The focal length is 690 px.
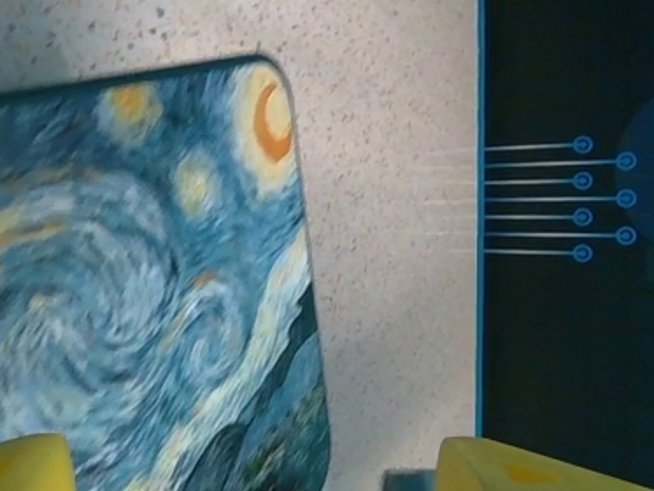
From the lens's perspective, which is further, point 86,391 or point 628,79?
point 628,79

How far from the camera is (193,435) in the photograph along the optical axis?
5.73 inches

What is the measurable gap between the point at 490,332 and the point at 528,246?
101 mm

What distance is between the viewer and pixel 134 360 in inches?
4.99

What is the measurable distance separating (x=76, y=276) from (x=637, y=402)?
705mm

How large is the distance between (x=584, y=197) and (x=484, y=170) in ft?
0.338

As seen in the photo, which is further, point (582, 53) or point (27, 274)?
point (582, 53)

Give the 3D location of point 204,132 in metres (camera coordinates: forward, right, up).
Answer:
(0.145, -0.027, 0.024)

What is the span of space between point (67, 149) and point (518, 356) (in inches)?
27.58

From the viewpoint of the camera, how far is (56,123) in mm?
107

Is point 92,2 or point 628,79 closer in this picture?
point 92,2

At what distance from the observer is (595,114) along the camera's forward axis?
720mm

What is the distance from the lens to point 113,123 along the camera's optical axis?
0.119 metres

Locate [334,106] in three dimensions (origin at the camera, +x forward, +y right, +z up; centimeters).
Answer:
(38.8, 0.3, 7.9)

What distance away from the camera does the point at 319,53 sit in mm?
370

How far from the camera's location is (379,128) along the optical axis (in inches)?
17.89

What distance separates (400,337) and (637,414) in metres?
0.342

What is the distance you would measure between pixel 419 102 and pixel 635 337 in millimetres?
351

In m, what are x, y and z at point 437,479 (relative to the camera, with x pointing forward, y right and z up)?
(0.096, 0.015, -0.032)

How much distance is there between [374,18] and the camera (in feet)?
1.448

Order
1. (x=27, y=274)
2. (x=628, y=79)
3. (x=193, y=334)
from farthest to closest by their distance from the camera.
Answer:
(x=628, y=79) > (x=193, y=334) > (x=27, y=274)

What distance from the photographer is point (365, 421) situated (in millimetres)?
440

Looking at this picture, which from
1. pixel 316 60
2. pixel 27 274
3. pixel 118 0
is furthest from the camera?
pixel 316 60
